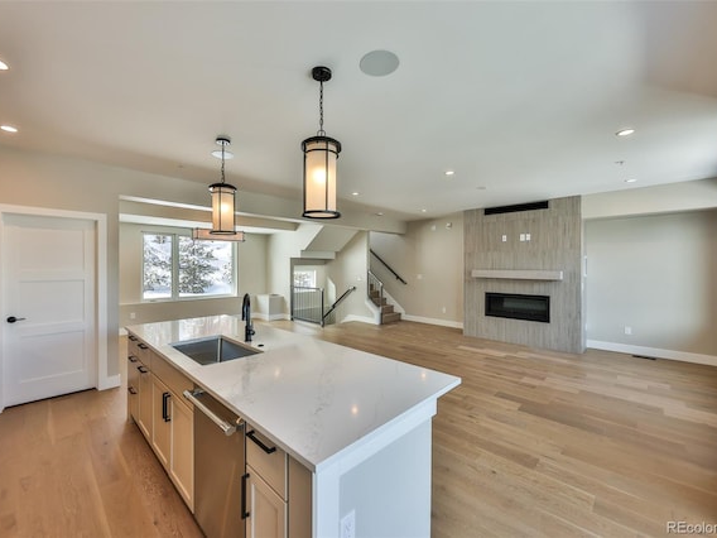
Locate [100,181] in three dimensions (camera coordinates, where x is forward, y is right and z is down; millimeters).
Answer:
(3536, -3051, -1035)

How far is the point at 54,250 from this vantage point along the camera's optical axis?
3346 millimetres

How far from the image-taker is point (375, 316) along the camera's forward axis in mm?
8013

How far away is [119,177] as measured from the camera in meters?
3.66

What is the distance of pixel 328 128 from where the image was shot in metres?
2.68

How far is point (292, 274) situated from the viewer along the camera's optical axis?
8.72m

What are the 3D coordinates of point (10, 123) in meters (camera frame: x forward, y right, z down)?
(2.46, -2.90, -1.21)

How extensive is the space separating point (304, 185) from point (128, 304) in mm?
7147

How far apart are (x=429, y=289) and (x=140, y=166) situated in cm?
659

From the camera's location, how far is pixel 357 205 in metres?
6.16

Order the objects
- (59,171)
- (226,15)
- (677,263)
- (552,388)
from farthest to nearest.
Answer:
(677,263)
(552,388)
(59,171)
(226,15)

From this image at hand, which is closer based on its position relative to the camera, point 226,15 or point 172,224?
point 226,15

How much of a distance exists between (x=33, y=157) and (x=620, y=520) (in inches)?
228

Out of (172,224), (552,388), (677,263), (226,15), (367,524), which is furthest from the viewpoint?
(172,224)

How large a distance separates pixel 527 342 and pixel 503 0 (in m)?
5.88

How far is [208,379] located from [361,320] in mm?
6827

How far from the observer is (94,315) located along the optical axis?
358 cm

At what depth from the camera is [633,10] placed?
4.97ft

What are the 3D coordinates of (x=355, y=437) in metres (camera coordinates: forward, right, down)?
(1.11, -0.01, 0.60)

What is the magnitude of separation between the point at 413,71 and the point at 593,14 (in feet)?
2.85

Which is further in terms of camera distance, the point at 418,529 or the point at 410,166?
the point at 410,166

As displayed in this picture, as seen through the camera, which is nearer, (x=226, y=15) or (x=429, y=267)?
(x=226, y=15)

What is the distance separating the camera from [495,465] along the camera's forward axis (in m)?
2.45
